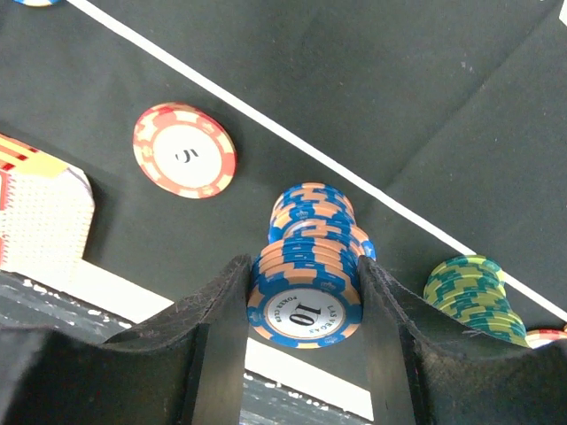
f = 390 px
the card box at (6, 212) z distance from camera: 18.3 cm
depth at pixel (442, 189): 17.2 cm
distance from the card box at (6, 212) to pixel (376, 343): 17.5 cm
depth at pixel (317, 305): 12.9 cm
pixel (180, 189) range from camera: 17.2 cm
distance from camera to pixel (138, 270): 22.3 cm
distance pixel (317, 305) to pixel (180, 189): 8.2 cm
